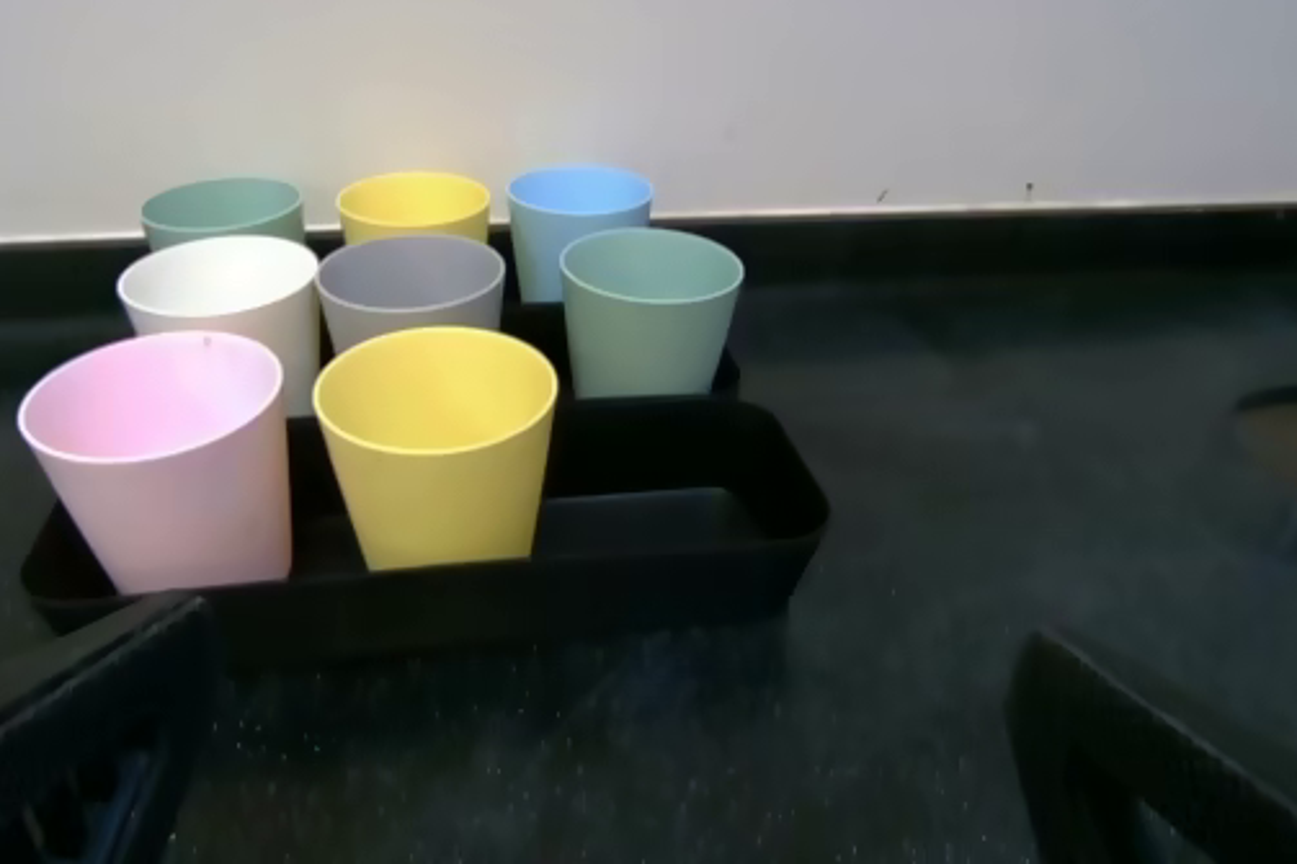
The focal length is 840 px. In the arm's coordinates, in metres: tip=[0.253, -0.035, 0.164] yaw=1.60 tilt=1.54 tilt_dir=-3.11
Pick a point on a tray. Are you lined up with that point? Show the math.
Tray: pixel (767, 517)
Spot straight below the gripper: below the image
Gap right in the image ≈ 0.067 m
Gap up in the image ≈ 0.205 m
Image right, in the arm's axes = (cos(yaw), sin(yaw)) = (cos(1.60), sin(1.60)) = (-0.029, 1.000)
Image up, in the arm's axes = (-sin(yaw), cos(yaw)) = (-1.000, -0.029)
Move = gap right × image right + gap up × image up = 0.067 × (-0.029, 1.000) + 0.205 × (-1.000, -0.029) = (-0.207, 0.061) m
Target = tip + move = (0.253, -0.035) + (-0.207, 0.061) = (0.046, 0.026) m
Length of the move = √((-0.207)² + 0.061²) = 0.216 m
Lined up (within 0.02 m)? 0.216 ≥ 0.02, so no
